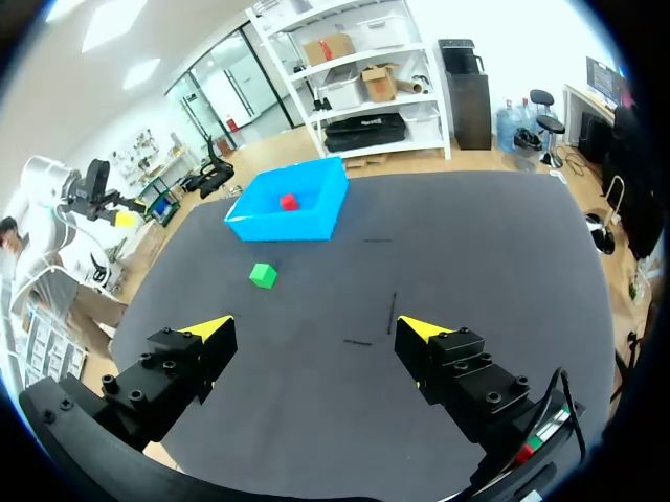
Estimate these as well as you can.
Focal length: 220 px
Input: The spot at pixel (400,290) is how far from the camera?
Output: around 27.7 cm
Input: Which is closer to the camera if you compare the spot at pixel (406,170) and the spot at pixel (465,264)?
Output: the spot at pixel (465,264)
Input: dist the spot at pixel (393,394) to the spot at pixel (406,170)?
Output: around 171.3 cm
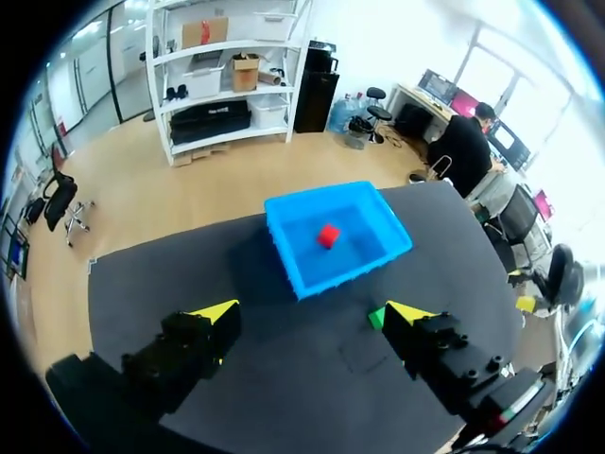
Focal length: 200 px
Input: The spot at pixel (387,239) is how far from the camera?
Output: around 38.7 cm
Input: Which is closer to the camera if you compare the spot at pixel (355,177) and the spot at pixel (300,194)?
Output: the spot at pixel (300,194)
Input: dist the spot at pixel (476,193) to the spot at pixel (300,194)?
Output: around 253.5 cm
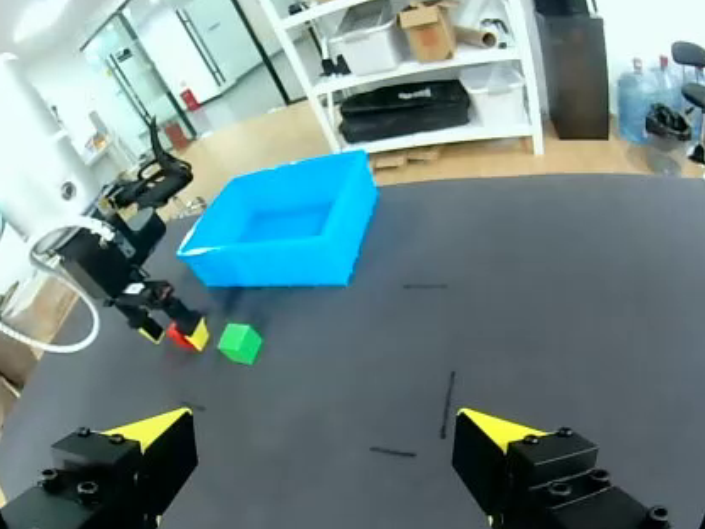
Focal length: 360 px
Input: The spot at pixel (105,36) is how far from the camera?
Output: around 303.7 cm
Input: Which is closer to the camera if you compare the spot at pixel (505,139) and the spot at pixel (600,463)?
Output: the spot at pixel (600,463)
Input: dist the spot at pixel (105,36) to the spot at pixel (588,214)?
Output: around 517.0 cm
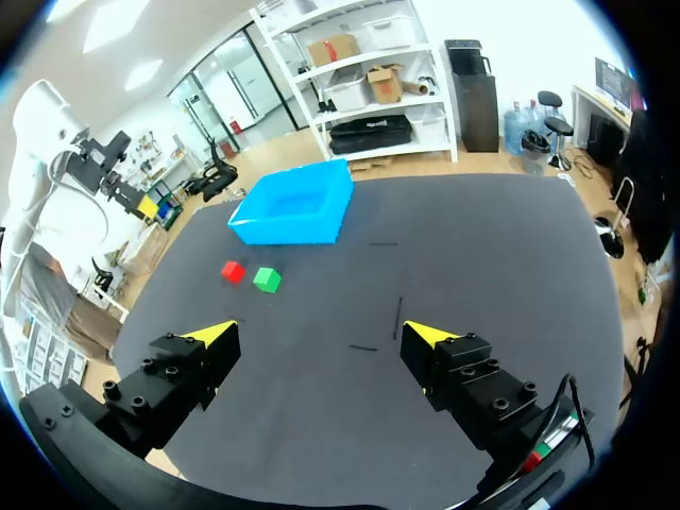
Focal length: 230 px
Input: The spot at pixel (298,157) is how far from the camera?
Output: around 257.2 cm
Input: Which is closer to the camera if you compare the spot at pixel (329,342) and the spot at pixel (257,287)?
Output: the spot at pixel (329,342)
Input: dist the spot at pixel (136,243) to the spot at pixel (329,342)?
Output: around 362.3 cm
